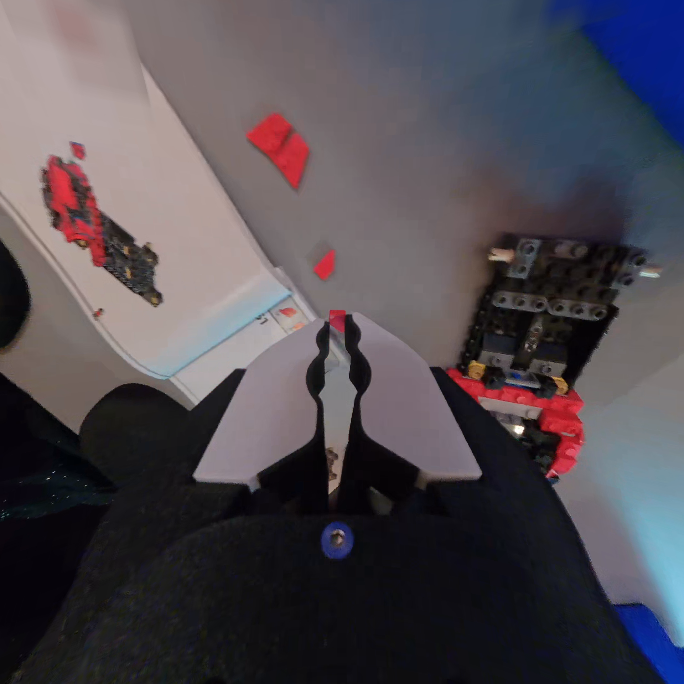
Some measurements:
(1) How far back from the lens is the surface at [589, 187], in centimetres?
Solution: 11.6 cm
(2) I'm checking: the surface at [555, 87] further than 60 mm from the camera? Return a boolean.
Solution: true
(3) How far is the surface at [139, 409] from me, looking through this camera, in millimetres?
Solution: 217 mm
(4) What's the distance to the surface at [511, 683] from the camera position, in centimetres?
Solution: 3.6 cm
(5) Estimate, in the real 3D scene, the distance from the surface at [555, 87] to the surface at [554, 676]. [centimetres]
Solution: 16.2 cm
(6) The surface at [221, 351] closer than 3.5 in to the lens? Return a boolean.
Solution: false
